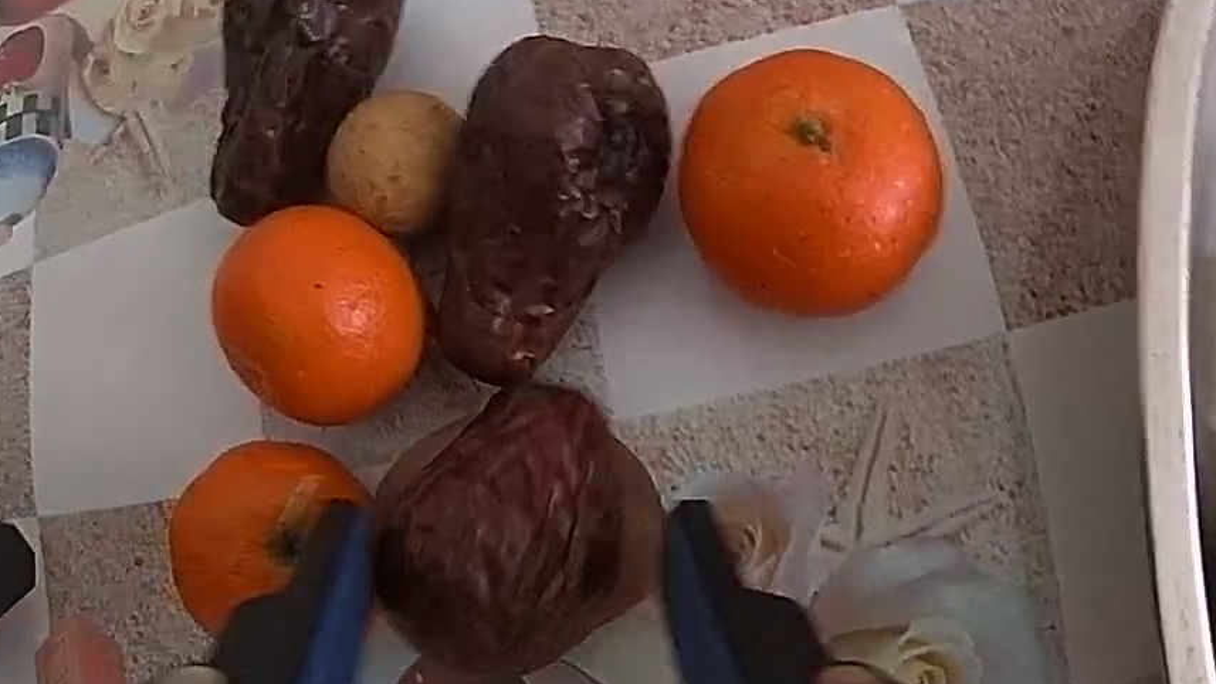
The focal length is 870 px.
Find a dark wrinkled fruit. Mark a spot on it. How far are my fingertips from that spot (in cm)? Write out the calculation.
Where the fingertips would meet: pixel (515, 540), depth ~ 12.9 cm
Dark wrinkled fruit: pixel (564, 149), depth ~ 12.3 cm
Ahead = object depth - fingertip depth = 12.3 - 12.9 = -0.6 cm
Right of the fingertips ~ 0.7 cm
Down from the fingertips ~ -5.8 cm
Straight-line distance = sqrt(ahead**2 + right**2 + down**2) = sqrt((-0.6)**2 + 0.7**2 + (-5.8)**2) = 5.9 cm
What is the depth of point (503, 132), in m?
0.126
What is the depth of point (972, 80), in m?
0.132
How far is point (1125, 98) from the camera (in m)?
0.123
